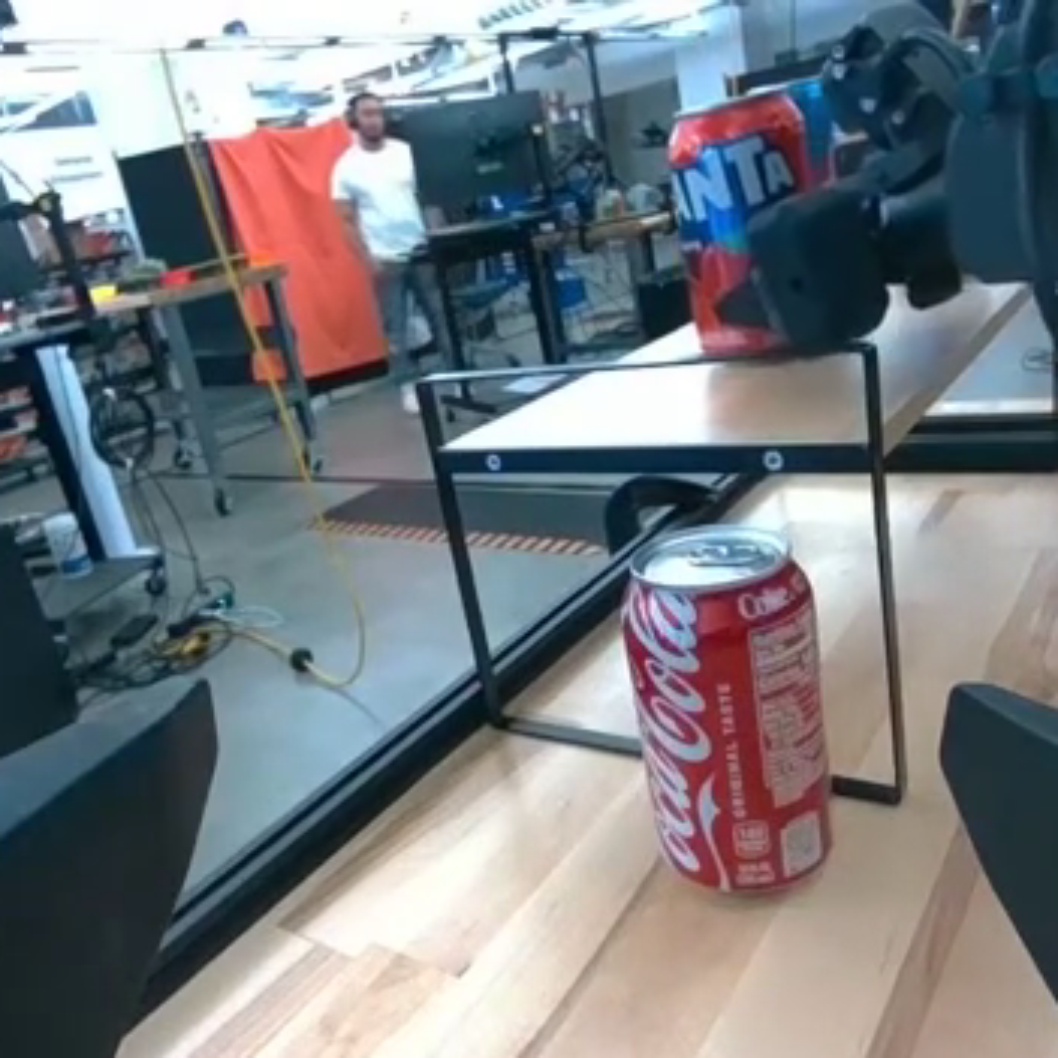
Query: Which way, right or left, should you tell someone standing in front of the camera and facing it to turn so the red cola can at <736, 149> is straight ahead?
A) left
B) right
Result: A)
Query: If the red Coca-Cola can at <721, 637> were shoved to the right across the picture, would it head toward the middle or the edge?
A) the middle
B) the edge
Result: B)
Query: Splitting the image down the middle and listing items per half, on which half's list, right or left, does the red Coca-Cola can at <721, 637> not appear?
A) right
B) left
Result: B)
